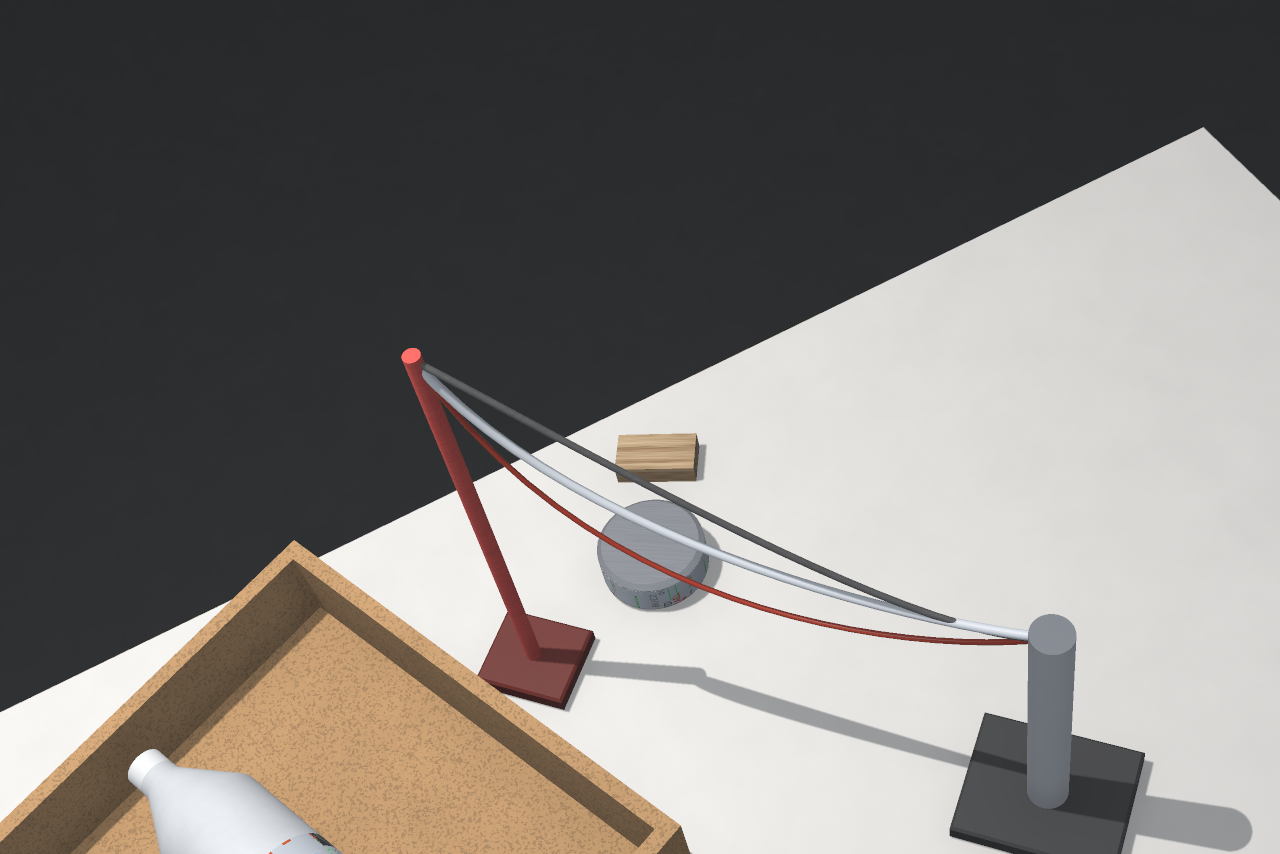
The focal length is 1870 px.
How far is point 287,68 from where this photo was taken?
3.278 meters

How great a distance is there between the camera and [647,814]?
1273mm

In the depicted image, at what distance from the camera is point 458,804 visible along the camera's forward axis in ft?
4.531

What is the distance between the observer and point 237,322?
293.2 cm

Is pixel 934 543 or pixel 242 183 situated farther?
pixel 242 183

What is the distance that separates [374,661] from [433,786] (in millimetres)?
124

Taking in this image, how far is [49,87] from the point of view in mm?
3352

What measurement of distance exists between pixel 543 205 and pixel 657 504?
5.146 ft

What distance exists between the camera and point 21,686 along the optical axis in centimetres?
258.6

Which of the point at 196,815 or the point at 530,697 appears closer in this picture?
the point at 196,815

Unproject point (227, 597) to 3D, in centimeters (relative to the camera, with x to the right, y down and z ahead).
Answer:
(-57.8, 23.9, 262.0)

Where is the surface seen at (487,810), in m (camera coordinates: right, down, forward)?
(-0.112, 0.282, 1.374)

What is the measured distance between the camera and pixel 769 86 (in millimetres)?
3057

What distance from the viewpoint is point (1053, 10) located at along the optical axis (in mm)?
3056

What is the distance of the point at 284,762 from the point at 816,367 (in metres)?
0.540

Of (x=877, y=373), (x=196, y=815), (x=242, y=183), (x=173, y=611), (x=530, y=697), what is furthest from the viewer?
(x=242, y=183)

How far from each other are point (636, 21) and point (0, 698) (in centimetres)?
151.7

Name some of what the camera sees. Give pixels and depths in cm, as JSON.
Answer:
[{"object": "block", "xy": [659, 456], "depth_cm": 152.3}]
